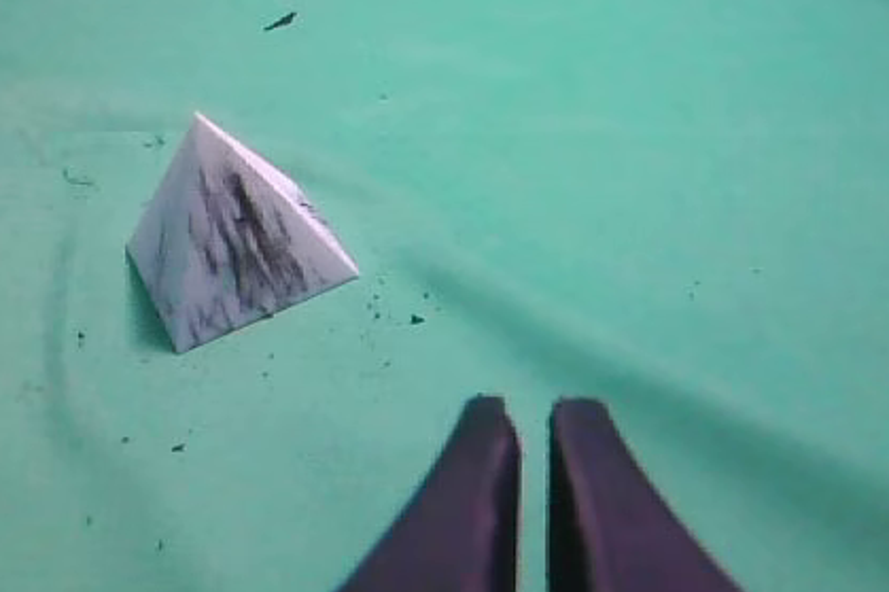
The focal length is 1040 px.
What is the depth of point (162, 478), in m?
0.281
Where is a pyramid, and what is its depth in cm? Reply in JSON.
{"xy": [228, 247], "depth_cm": 32.5}
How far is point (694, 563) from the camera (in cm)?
8.2
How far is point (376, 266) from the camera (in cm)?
34.7
